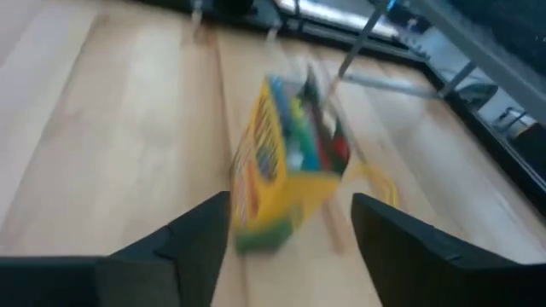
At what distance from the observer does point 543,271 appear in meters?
0.040

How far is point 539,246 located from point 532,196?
0.273 feet

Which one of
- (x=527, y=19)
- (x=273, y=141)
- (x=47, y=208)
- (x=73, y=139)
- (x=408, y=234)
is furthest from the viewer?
(x=527, y=19)

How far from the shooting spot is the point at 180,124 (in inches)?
9.66

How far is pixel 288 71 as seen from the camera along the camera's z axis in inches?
14.38

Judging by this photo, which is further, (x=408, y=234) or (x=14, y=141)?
(x=14, y=141)

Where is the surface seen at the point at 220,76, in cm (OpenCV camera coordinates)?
(-5.6, -8.9, 31.0)

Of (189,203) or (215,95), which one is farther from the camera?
(215,95)

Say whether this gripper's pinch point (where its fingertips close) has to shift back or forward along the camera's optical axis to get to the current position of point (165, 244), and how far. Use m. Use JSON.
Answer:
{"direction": "back", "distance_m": 0.045}

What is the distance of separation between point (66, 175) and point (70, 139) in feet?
0.106

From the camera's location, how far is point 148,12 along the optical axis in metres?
0.348

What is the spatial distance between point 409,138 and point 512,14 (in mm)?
159

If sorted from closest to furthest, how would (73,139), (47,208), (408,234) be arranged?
(408,234) → (47,208) → (73,139)

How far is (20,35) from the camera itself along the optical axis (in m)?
0.252

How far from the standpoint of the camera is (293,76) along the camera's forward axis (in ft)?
1.182

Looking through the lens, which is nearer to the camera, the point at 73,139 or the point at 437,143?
the point at 73,139

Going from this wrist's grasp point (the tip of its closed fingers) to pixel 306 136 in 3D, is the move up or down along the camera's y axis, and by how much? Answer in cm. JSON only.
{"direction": "up", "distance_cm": 2.7}

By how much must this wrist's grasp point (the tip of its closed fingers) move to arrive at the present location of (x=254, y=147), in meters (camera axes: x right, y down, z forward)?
(-0.020, -0.023, 0.059)

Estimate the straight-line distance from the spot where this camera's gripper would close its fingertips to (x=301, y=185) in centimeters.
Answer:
1.9

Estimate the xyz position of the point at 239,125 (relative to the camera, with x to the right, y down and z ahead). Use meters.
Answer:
(-0.030, -0.029, 0.269)

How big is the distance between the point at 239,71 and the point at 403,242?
11.53 inches

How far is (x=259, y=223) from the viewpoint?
6.18 inches

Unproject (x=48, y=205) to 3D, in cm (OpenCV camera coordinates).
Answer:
(-13.7, 3.1, 16.8)

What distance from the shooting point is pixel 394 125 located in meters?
0.364

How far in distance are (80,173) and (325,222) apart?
0.606 feet

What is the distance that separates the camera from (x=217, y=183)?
0.218 meters

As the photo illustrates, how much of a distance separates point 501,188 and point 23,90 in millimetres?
515
